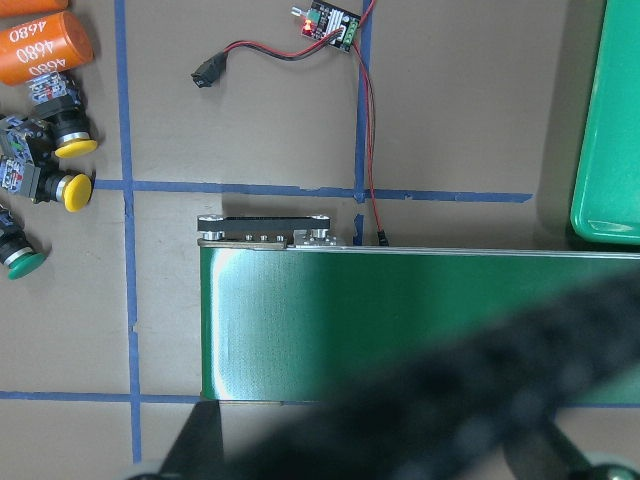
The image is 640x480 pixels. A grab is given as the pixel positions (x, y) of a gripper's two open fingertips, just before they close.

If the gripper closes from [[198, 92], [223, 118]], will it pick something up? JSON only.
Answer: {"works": false, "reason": "finger_hits_object"}

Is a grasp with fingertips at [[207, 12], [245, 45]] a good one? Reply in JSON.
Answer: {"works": false, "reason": "misses"}

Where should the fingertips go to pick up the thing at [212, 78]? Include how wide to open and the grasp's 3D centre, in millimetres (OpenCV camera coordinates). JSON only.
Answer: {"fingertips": [[194, 56], [227, 85]], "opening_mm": 41, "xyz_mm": [-110, -168, 458]}

